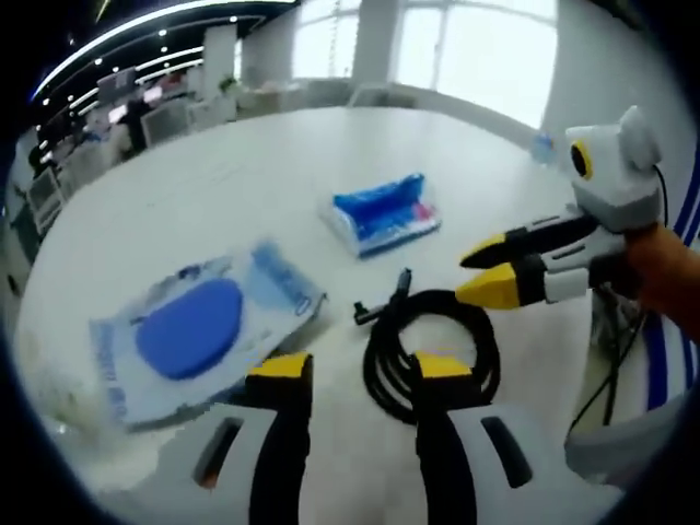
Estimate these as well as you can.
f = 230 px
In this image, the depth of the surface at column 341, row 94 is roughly 204.4 centimeters.
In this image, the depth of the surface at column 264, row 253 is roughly 19.9 centimeters.
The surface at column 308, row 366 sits 9.5 centimeters from the camera.
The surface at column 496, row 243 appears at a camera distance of 16.7 centimeters.
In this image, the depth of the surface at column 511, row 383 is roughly 14.1 centimeters.
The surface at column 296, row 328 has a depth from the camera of 14.9 centimeters.
